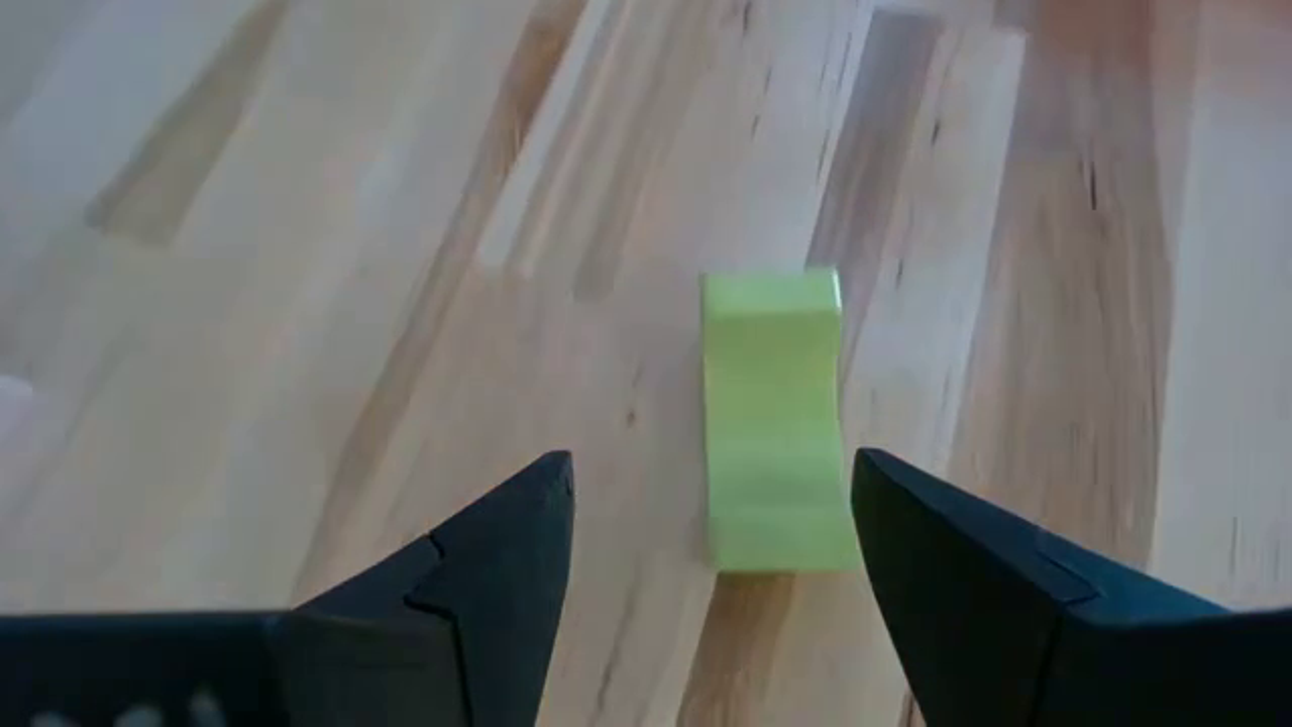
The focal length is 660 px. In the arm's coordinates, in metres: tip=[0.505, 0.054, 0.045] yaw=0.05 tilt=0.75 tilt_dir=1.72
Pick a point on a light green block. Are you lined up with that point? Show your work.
Light green block: pixel (774, 412)
Going straight down, the gripper lands at: (722, 508)
Gap right in the image ≈ 0.012 m
Gap up in the image ≈ 0.021 m
Image right, in the arm's axes = (cos(yaw), sin(yaw)) = (cos(0.05), sin(0.05)) = (0.999, 0.050)
Image up, in the arm's axes = (-sin(yaw), cos(yaw)) = (-0.050, 0.999)
Move = gap right × image right + gap up × image up = 0.012 × (0.999, 0.050) + 0.021 × (-0.050, 0.999) = (0.011, 0.022) m
Target = tip + move = (0.505, 0.054) + (0.011, 0.022) = (0.516, 0.076) m
Distance to move = √(0.011² + 0.022²) = 0.025 m
Lined up (within 0.02 m)? 0.025 ≥ 0.02, so no
